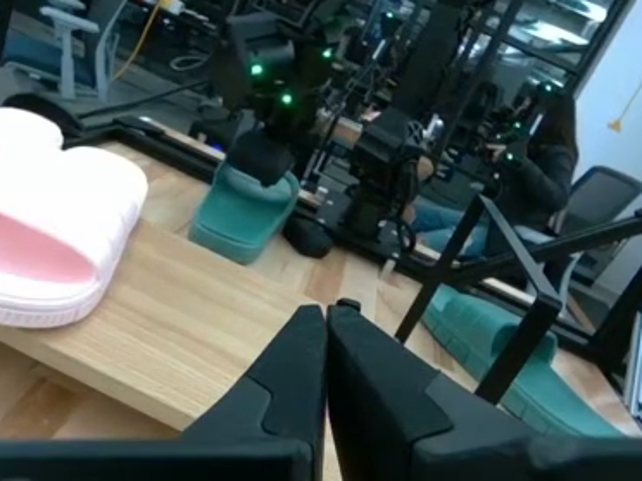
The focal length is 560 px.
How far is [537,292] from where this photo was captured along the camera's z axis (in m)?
0.246

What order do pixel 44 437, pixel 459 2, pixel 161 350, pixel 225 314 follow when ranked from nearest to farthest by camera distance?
1. pixel 44 437
2. pixel 161 350
3. pixel 225 314
4. pixel 459 2

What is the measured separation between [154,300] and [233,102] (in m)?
0.245

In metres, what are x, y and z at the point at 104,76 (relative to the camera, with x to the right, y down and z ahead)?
(-1.005, -0.760, 2.490)

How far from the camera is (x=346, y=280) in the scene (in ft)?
2.204

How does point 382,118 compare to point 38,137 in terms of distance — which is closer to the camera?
point 38,137

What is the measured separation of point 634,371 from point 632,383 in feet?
0.052

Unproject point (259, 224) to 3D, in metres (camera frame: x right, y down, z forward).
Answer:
(-0.065, -0.016, 0.581)

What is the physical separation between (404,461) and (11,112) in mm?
465

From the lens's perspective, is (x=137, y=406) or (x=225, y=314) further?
(x=225, y=314)

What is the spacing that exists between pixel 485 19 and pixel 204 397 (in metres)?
0.549

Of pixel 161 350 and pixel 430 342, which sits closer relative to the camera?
pixel 161 350

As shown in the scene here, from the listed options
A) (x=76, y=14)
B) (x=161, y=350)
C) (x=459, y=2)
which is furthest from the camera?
(x=76, y=14)

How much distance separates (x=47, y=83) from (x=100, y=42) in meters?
0.302

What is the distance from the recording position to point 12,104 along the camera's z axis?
620mm

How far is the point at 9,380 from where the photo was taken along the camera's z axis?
11.79 inches

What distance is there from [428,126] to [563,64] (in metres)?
3.598

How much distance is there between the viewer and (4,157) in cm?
32.0

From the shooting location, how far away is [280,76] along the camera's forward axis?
0.531 meters

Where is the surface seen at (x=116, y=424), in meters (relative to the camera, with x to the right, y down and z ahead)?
(-0.116, 0.104, 0.307)

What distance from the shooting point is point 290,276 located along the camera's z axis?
0.611 meters

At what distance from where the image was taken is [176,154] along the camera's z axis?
78.4cm

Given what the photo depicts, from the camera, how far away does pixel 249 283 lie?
0.444m
